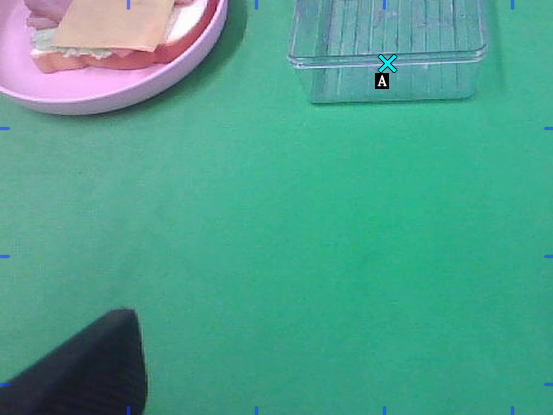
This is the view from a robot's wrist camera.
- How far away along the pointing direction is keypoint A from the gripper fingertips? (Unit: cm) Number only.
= 30.3
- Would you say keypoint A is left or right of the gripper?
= right
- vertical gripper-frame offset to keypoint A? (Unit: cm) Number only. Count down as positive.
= -0.5
